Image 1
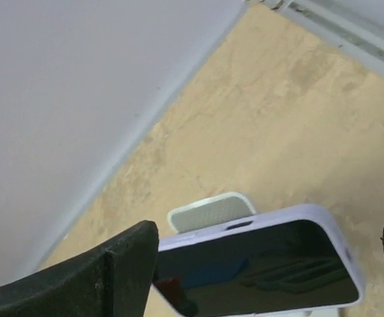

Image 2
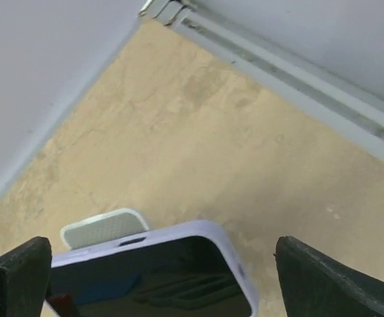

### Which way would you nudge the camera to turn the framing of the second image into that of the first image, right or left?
left

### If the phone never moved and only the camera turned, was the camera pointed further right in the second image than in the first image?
yes

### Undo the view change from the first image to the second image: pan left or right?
left

